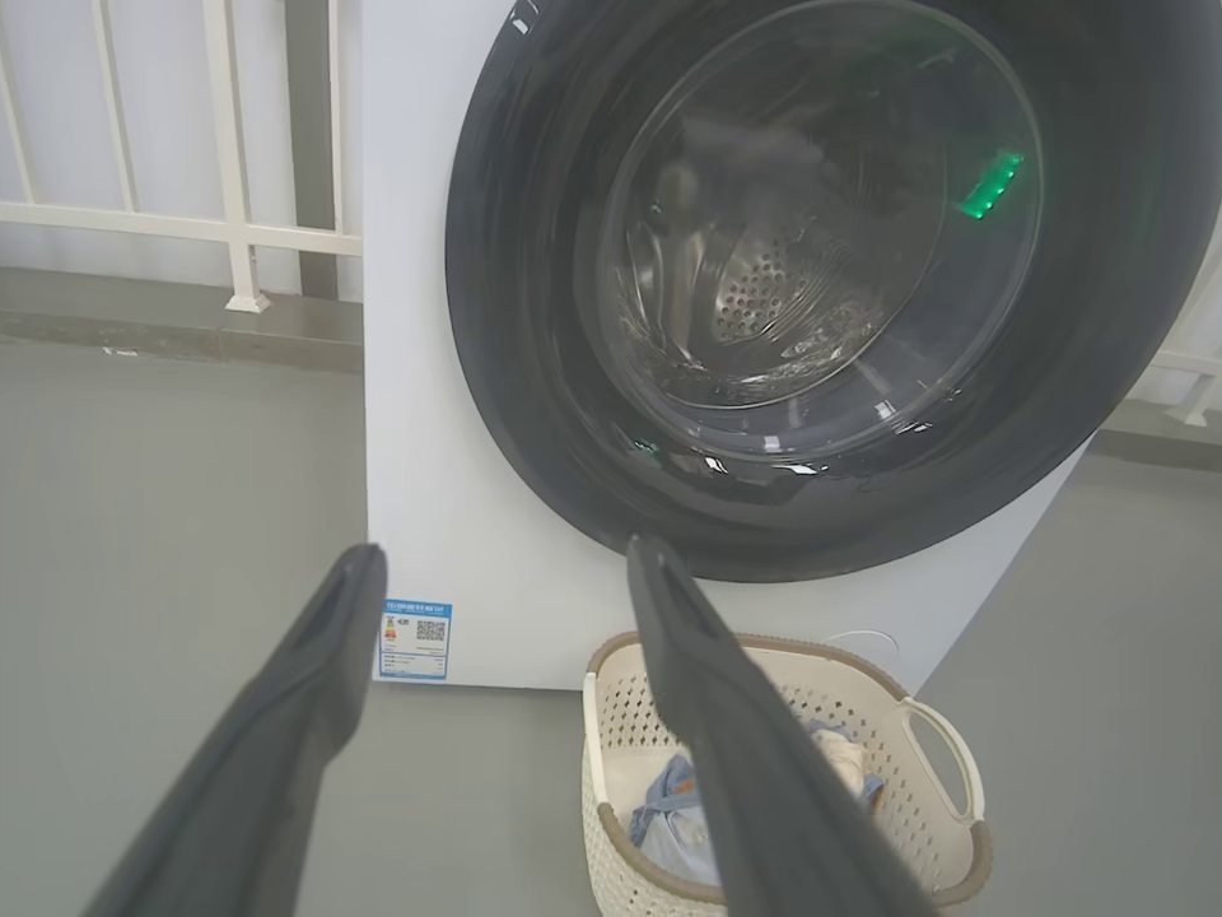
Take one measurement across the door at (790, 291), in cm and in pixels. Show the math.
Actual span ≈ 47.2 cm
Edge pixels: (446, 291), (1186, 291)
Apparent span = 1186 − 446 = 740 px
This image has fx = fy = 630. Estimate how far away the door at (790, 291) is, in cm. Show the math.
Distance from the camera = focal length × actual span ÷ apparent span = 630 × 47.2 ÷ 740 = 40.2 cm
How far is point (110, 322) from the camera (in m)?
1.179
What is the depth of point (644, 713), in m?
0.581
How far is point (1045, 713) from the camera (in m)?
0.699
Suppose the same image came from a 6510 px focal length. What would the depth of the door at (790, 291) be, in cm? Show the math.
Distance from the camera = focal length × actual span ÷ apparent span = 6510 × 47.2 ÷ 740 = 415.2 cm
